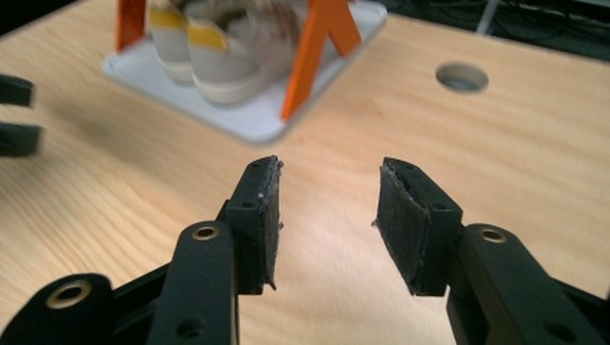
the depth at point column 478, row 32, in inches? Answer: Approx. 55.5 inches
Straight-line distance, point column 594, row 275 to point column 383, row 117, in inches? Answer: Approx. 7.0 inches
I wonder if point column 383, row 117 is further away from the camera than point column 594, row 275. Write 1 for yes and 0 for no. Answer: 1
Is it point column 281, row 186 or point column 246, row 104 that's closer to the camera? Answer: Point column 281, row 186
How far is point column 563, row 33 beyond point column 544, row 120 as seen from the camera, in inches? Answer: Approx. 48.7 inches
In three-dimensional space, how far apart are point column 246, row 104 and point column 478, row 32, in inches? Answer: Approx. 59.7 inches
